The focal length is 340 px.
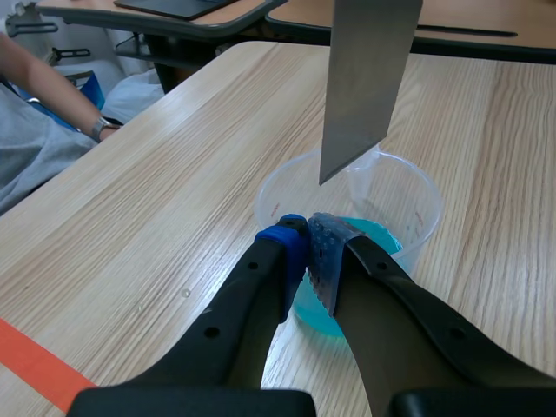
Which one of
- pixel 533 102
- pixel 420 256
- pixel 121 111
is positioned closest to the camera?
pixel 420 256

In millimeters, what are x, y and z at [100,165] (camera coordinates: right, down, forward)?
(-197, -55, 372)

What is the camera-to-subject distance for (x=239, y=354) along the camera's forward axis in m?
0.07

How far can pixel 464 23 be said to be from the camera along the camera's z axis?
538 millimetres

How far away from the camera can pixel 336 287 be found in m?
0.10

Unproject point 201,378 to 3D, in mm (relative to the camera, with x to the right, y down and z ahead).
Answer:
(-13, 27, 56)

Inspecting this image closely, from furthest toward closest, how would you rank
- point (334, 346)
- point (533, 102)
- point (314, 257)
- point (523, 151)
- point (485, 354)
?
point (533, 102)
point (523, 151)
point (334, 346)
point (314, 257)
point (485, 354)

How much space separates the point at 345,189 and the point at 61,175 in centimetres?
31.7

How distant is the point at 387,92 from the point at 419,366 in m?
0.10

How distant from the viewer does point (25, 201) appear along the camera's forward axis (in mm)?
344

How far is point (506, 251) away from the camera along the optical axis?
243 millimetres

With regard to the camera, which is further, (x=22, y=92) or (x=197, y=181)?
(x=22, y=92)

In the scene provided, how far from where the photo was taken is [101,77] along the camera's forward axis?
187.1 cm

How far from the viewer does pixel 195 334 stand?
0.218 ft

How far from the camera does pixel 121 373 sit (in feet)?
0.69

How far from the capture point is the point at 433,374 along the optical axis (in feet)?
0.21

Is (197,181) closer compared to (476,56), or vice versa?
(197,181)

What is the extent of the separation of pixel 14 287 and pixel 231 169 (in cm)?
20.6

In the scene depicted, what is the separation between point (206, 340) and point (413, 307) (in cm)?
4.3

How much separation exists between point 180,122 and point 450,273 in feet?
1.11

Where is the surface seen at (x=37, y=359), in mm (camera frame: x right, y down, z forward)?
(-161, 96, 224)

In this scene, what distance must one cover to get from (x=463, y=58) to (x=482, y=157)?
0.22 metres

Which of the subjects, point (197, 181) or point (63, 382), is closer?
point (63, 382)
